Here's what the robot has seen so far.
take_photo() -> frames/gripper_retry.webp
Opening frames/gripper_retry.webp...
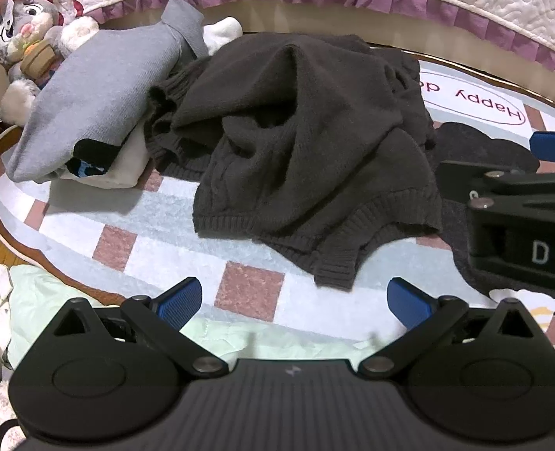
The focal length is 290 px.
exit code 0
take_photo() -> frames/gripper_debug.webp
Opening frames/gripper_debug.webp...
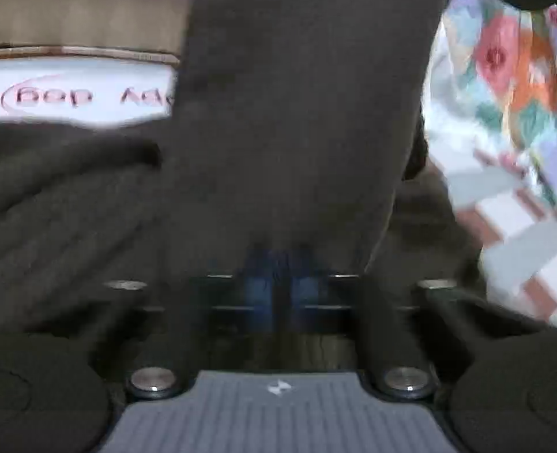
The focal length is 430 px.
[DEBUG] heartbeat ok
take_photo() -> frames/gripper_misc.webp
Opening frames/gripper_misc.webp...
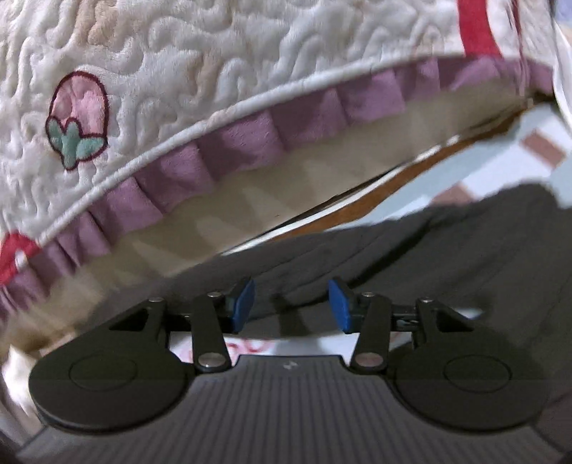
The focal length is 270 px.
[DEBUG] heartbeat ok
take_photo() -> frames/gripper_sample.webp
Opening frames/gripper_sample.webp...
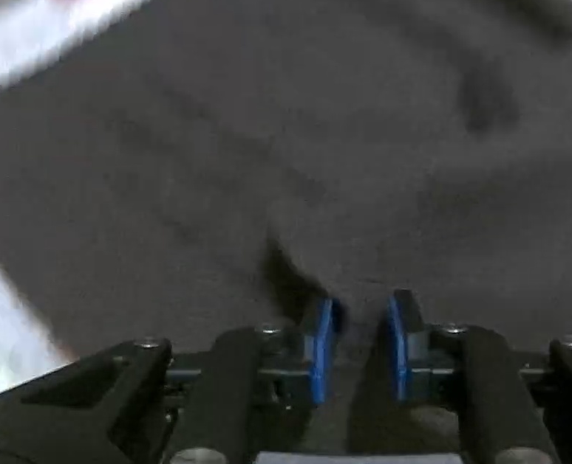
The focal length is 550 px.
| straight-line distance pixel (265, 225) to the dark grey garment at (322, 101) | 73 mm |
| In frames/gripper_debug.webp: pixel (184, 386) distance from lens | 66 mm |
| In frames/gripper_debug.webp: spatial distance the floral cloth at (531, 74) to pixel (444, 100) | 196 mm |
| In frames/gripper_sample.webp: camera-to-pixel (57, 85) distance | 234 mm |
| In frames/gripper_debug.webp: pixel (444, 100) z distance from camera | 725 mm |
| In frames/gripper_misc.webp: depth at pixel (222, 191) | 247 mm |
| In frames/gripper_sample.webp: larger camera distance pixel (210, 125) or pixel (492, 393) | pixel (210, 125) |
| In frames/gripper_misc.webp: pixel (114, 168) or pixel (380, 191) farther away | pixel (380, 191) |
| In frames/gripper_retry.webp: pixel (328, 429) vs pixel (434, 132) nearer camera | pixel (328, 429) |
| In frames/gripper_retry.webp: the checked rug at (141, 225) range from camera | 349 mm |
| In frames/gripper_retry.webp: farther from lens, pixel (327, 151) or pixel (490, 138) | pixel (490, 138) |
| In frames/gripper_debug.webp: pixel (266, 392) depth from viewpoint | 65 mm |
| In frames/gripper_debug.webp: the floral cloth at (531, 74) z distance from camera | 692 mm |
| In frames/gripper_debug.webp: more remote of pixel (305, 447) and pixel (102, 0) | pixel (102, 0) |
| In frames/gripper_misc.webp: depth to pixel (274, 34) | 165 mm |
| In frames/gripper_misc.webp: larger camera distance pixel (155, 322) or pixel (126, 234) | pixel (126, 234) |
